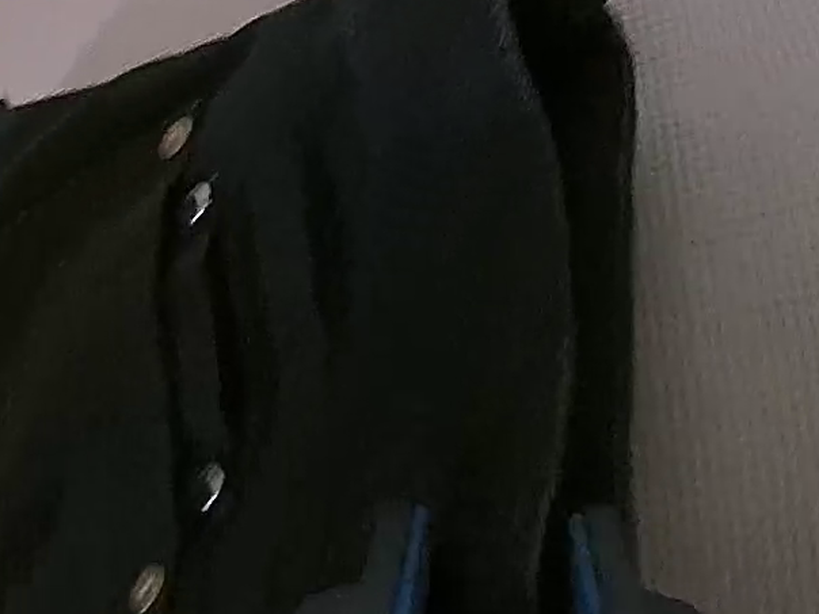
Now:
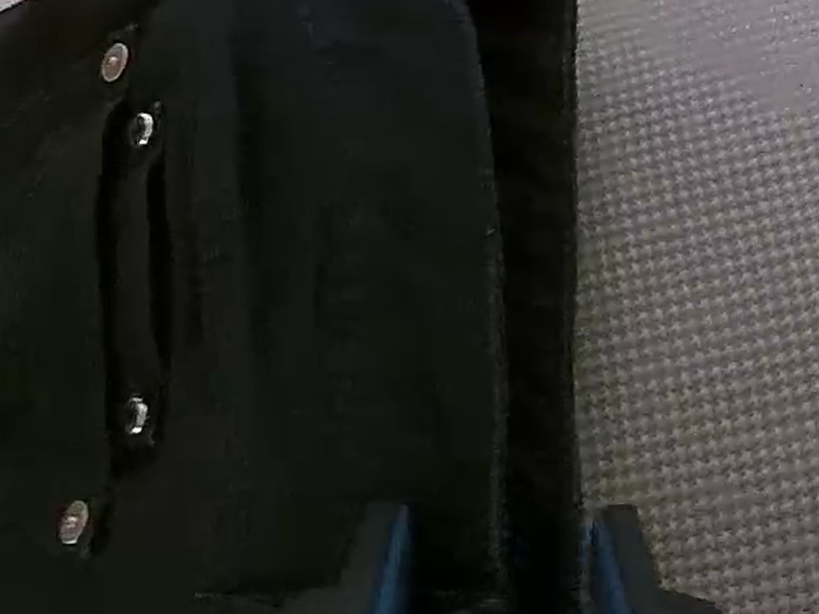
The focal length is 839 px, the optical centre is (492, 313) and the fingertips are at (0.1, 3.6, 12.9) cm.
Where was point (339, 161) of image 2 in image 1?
[411, 248]
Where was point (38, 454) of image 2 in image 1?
[102, 508]
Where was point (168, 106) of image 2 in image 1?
[225, 181]
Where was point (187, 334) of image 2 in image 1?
[261, 415]
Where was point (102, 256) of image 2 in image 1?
[163, 328]
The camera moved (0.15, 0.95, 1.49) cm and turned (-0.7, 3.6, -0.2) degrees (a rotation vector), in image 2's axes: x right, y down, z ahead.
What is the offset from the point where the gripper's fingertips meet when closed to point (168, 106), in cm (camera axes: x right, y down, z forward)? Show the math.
Match in image 1: (225, 181)
Lens distortion: too large to triangulate
Estimated depth ≈ 17.0 cm
Right of the camera ≈ -7.1 cm
Down from the camera ≈ -4.5 cm
From the fingertips = (right, down, depth) − fingertips = (-7.1, -4.5, 17.0) − (0.1, 3.6, 12.9) = (-7.2, -8.1, 4.1) cm
Between the fingers? no
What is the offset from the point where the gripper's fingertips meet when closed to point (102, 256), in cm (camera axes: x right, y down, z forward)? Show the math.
Match in image 1: (163, 328)
Lens distortion: too large to triangulate
Estimated depth ≈ 17.3 cm
Right of the camera ≈ -8.7 cm
Down from the camera ≈ -1.3 cm
From the fingertips = (right, down, depth) − fingertips = (-8.7, -1.3, 17.3) − (0.1, 3.6, 12.9) = (-8.8, -4.9, 4.4) cm
Between the fingers? no
